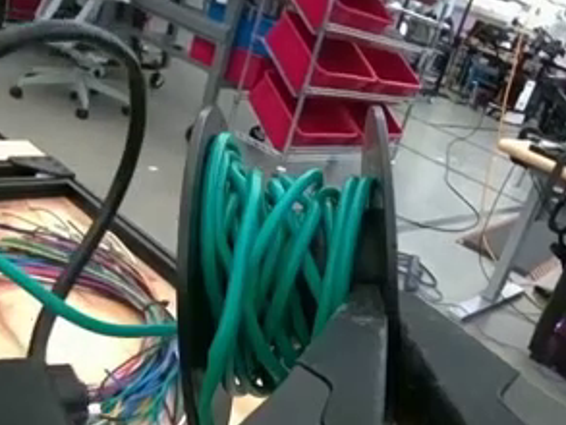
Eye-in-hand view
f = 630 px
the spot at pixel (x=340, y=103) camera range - 3.5m
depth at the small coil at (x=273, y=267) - 0.1m
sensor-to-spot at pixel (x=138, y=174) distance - 3.0m
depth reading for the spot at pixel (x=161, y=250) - 0.7m
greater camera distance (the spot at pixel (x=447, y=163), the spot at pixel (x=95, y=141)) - the spot at pixel (x=447, y=163)
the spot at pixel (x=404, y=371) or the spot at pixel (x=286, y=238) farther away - the spot at pixel (x=286, y=238)
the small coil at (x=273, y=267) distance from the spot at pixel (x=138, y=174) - 3.0m
